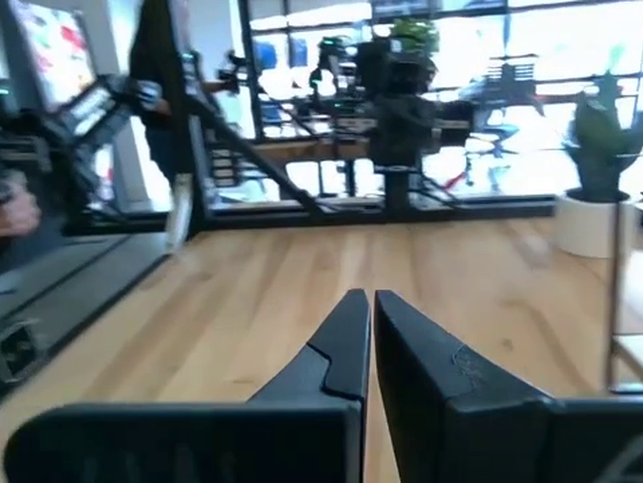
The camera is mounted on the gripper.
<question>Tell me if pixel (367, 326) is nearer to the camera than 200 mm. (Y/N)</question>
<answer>Y</answer>
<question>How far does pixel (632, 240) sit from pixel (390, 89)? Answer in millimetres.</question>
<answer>385 mm</answer>
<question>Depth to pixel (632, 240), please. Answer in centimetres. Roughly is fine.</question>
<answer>56 cm</answer>
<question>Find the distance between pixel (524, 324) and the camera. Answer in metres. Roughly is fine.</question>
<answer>0.42 m</answer>
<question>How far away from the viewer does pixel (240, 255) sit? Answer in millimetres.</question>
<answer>673 mm</answer>
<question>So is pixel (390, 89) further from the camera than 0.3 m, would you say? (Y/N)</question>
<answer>Y</answer>
